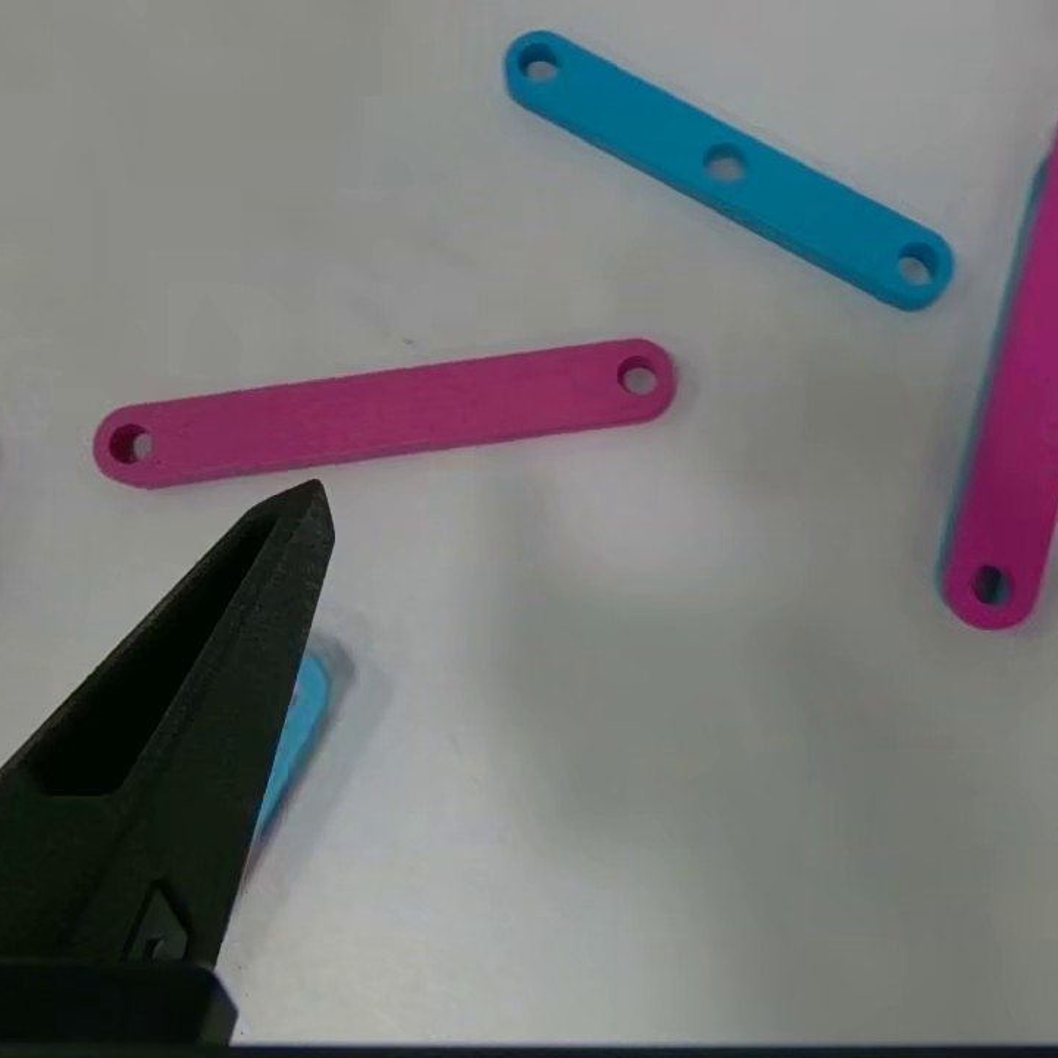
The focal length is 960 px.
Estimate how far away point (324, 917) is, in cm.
19.8
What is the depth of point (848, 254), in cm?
21.9
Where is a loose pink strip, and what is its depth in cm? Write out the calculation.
Position in the image: (384, 412)
Opposite edges: (379, 372), (390, 456)
Size in the image = √((390 - 379)² + (456 - 372)²) = 85 px
True size ≈ 1.9 cm
Depth = focal length × true size / size in the image = 960 × 1.9 / 85 = 21.5 cm
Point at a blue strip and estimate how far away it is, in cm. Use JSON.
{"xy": [729, 165], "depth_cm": 22.6}
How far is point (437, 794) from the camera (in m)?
0.203
